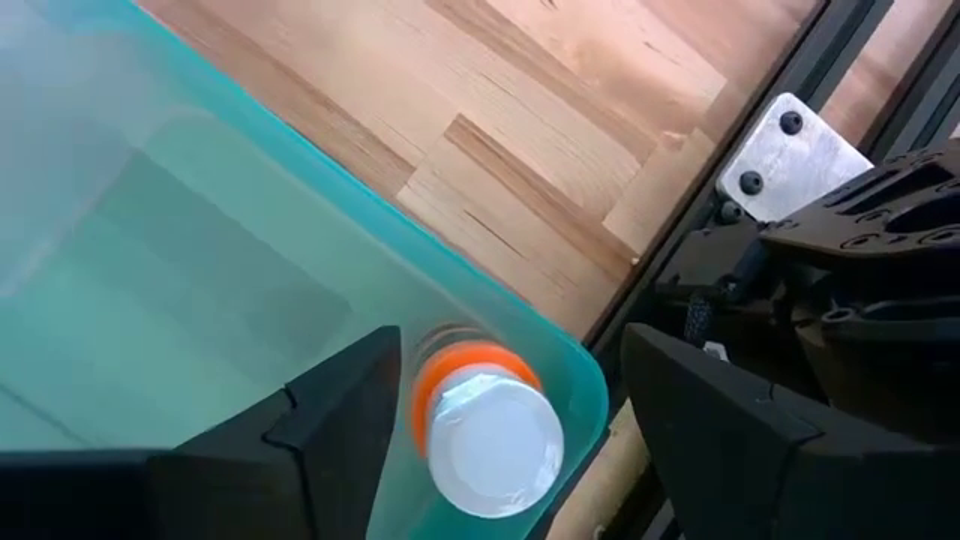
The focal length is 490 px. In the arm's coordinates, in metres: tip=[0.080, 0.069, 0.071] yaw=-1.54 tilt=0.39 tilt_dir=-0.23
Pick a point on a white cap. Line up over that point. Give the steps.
White cap: pixel (480, 428)
Spot straight below the gripper: (481, 315)
Gap right in the image ≈ -0.011 m
Gap up in the image ≈ -0.013 m
Image right, in the arm's axes = (cos(yaw), sin(yaw)) = (cos(-1.54), sin(-1.54)) = (0.031, -1.000)
Image up, in the arm's axes = (-sin(yaw), cos(yaw)) = (1.000, 0.031)
Move = gap right × image right + gap up × image up = -0.011 × (0.031, -1.000) + (-0.013) × (1.000, 0.031) = (-0.013, 0.011) m
Target = tip + move = (0.080, 0.069) + (-0.013, 0.011) = (0.067, 0.080) m
Length of the move = √((-0.013)² + 0.011²) = 0.017 m
Lined up already (within 0.02 m)? 0.017 < 0.02, so yes
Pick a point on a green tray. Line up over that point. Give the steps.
Green tray: pixel (179, 257)
Spot straight below the gripper: (481, 315)
Gap right in the image ≈ -0.114 m
Gap up in the image ≈ 0.023 m
Image right, in the arm's axes = (cos(yaw), sin(yaw)) = (cos(-1.54), sin(-1.54)) = (0.031, -1.000)
Image up, in the arm's axes = (-sin(yaw), cos(yaw)) = (1.000, 0.031)
Move = gap right × image right + gap up × image up = -0.114 × (0.031, -1.000) + 0.023 × (1.000, 0.031) = (0.019, 0.115) m
Target = tip + move = (0.080, 0.069) + (0.019, 0.115) = (0.099, 0.184) m
Length of the move = √(0.019² + 0.115²) = 0.117 m
Lined up already (within 0.02 m)? 0.117 ≥ 0.02, so no
